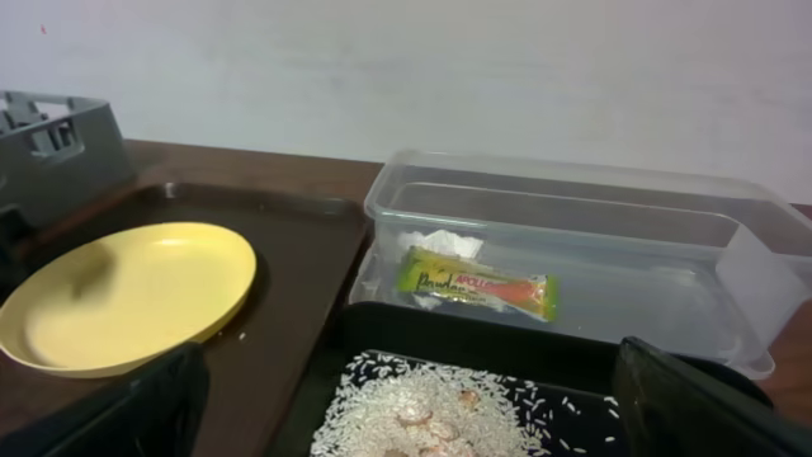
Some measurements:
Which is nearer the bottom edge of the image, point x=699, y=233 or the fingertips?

The fingertips.

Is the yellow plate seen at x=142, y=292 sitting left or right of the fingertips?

left

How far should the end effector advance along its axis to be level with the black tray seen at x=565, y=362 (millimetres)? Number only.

142

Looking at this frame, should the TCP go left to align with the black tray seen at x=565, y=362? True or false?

False.

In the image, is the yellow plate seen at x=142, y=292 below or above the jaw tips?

Above.

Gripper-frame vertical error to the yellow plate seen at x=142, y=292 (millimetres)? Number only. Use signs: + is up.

-128

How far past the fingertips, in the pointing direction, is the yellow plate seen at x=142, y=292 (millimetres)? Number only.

225

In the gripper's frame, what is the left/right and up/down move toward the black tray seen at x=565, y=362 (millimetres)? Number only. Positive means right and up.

(109, -127)

